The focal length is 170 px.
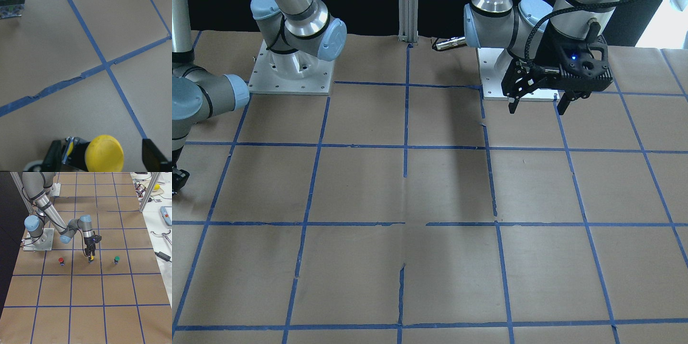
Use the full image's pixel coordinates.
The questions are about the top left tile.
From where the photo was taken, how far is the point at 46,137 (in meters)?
0.20

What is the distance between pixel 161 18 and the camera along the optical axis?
401 millimetres

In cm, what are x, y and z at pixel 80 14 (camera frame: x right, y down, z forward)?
(-1.0, -12.0, 28.0)

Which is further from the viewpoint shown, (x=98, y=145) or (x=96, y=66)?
(x=96, y=66)

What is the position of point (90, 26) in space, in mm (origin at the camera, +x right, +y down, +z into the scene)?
(8, -102, 284)

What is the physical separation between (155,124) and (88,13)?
22.6 cm

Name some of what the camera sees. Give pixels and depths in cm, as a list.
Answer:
- yellow button [104, 154]: 13.7 cm

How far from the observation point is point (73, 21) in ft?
0.88

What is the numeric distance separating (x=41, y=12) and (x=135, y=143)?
0.24 m

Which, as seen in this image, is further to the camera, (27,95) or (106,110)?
(106,110)

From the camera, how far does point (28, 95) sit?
0.20 metres

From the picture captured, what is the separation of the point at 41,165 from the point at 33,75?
0.13m

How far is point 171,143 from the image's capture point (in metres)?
0.29

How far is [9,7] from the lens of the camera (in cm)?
20.1

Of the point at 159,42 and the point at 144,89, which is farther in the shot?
the point at 159,42

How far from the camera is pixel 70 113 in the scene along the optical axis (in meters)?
0.22

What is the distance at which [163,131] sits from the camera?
0.960 feet

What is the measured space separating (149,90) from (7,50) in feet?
0.80
